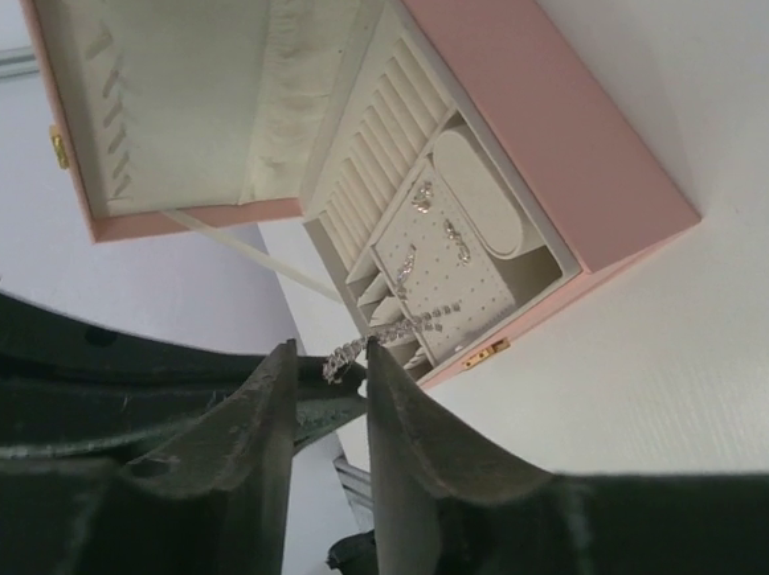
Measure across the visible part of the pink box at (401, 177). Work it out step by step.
Physical size ≈ 34.0 cm
Opposite edges: (73, 177), (667, 177)
Size in the image = 667 − 73 = 594 px
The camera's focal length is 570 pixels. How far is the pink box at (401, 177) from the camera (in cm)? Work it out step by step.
Distance from the camera = focal length × physical size ÷ size in the image = 570 × 34.0 ÷ 594 = 32.6 cm
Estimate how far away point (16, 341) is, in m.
0.157
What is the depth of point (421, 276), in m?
0.358
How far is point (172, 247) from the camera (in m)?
0.863
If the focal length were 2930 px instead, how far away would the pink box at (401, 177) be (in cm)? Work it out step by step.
Distance from the camera = focal length × physical size ÷ size in the image = 2930 × 34.0 ÷ 594 = 167.7 cm
